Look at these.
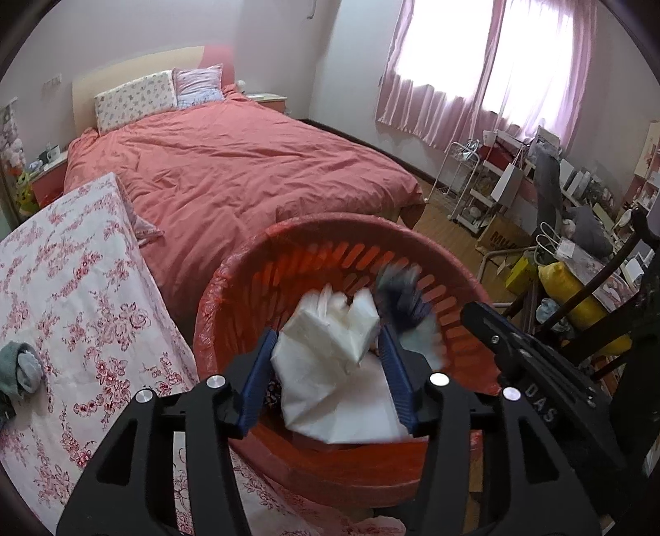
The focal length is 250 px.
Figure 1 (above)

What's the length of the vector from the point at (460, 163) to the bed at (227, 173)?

1.90 meters.

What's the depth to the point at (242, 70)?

1.82 meters.

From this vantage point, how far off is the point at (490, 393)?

0.17 meters.

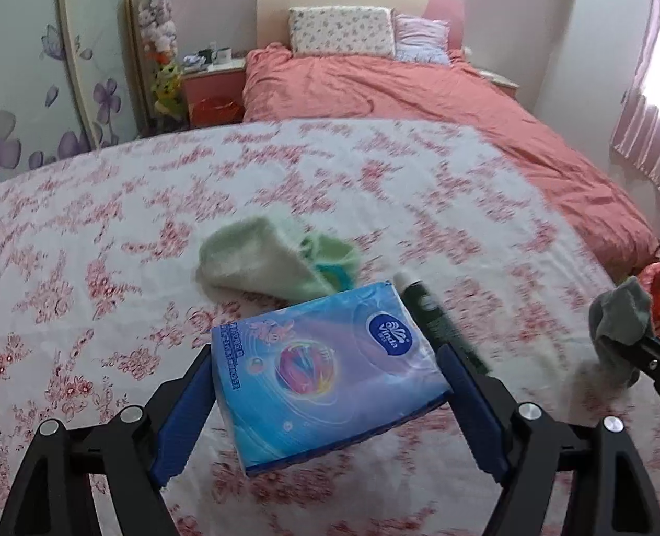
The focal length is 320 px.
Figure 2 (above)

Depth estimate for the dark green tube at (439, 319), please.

0.17 meters.

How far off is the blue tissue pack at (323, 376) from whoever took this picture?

0.10 meters.

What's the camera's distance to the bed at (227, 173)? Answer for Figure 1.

0.80 meters.

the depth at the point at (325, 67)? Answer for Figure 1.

2.27 meters.

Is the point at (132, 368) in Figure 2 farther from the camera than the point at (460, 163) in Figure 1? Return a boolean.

False

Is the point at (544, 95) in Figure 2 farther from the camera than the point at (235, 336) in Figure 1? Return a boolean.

True

